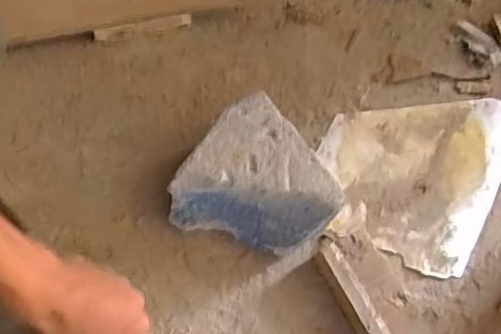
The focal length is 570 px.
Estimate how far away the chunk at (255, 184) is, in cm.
51.9
